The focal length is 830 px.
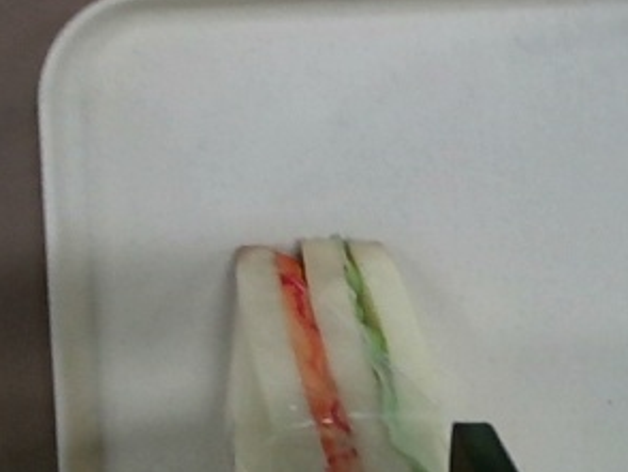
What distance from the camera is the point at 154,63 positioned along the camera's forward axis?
258mm

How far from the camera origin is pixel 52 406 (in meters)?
0.269

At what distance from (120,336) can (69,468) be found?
4.4 centimetres

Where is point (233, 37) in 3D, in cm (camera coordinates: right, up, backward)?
(-2.6, 6.3, -25.9)

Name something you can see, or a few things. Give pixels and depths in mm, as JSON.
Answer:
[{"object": "sandwich", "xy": [334, 458], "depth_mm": 212}]

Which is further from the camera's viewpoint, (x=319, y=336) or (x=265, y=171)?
(x=265, y=171)

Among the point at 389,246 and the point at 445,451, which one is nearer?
the point at 445,451

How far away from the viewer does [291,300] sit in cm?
24.9

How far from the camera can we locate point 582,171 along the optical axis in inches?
10.59

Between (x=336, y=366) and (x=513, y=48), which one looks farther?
(x=513, y=48)

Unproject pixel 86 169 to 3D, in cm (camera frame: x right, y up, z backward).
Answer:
(-7.3, 2.1, -26.0)

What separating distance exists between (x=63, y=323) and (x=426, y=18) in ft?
0.494

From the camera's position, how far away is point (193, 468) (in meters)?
0.272

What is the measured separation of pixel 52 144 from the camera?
0.837 feet

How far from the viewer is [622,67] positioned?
0.874ft

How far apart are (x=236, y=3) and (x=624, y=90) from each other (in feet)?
0.418

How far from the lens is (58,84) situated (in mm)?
253

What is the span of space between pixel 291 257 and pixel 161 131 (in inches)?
2.27
